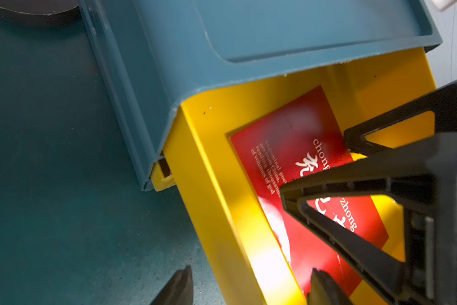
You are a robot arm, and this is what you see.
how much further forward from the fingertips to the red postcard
The red postcard: 97mm.
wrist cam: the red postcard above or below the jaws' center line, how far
You need 14mm up.
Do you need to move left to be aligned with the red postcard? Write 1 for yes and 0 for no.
0
